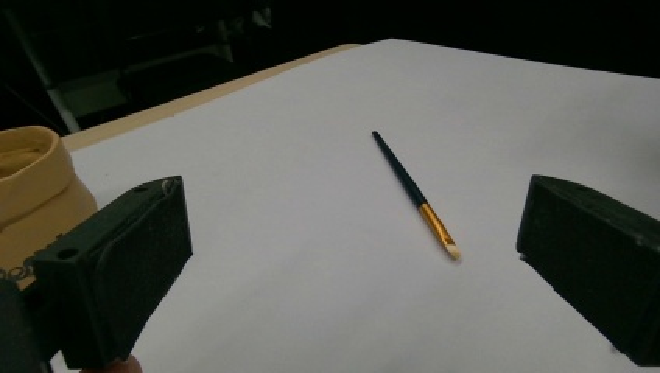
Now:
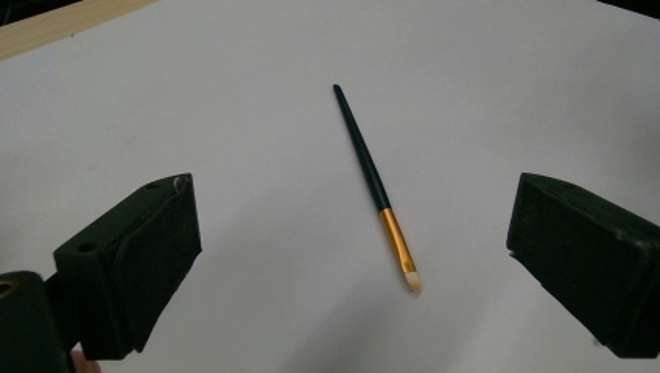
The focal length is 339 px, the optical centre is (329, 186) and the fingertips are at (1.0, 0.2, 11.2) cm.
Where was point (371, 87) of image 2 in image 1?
[403, 132]
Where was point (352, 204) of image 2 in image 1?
[394, 204]
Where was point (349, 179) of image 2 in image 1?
[390, 189]
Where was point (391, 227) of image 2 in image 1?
[430, 215]
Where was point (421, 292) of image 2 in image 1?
[461, 262]
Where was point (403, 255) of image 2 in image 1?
[443, 233]
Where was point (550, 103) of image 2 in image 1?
[557, 134]
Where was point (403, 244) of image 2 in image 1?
[441, 226]
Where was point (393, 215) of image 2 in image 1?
[430, 208]
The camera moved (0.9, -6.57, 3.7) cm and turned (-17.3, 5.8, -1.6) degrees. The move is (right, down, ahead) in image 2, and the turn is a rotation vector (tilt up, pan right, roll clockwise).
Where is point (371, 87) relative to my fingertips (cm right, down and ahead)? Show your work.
In image 1: (403, 132)
Lens distortion: small
With the camera's turn undone = (403, 132) rotated by (17.3, -5.8, 1.6) degrees = (376, 22)
Shift in y = 22 - 87 = -65 px
Pixels from centre = 22 - 186 = -164 px
Depth = (focal length * move down - pixels from centre * move ahead) / shift = (339 * (-6.57) - (-164) * 3.7) / (-65) = (-2227.23 - (-606.8)) / (-65) = -1620.43 / (-65) = 24.9 cm
Right of the camera = (x - centre x) * depth / focal length = (371 - 329) * 24.9 / 339 = 3.1 cm
Down from the camera = (y - centre y) * depth / focal length = (87 - 186) * 24.9 / 339 = -7.3 cm
From the fingertips = (right, down, depth) - fingertips = (3.1, -7.3, 24.9) - (1.0, 0.2, 11.2) = (2.1, -7.5, 13.7) cm
Between the fingers? no
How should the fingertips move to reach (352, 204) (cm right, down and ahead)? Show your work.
In image 1: (394, 204)
Lens distortion: small
With the camera's turn undone = (394, 204) rotated by (17.3, -5.8, 1.6) degrees = (361, 102)
Shift in y = 102 - 204 = -102 px
Pixels from centre = 102 - 186 = -84 px
Depth = (focal length * move down - pixels from centre * move ahead) / shift = (339 * (-6.57) - (-84) * 3.7) / (-102) = (-2227.23 - (-310.8)) / (-102) = -1916.43 / (-102) = 18.8 cm
Right of the camera = (x - centre x) * depth / focal length = (352 - 329) * 18.8 / 339 = 1.3 cm
Down from the camera = (y - centre y) * depth / focal length = (204 - 186) * 18.8 / 339 = 1.0 cm
From the fingertips = (right, down, depth) - fingertips = (1.3, 1.0, 18.8) - (1.0, 0.2, 11.2) = (0.3, 0.8, 7.6) cm
Between the fingers? no
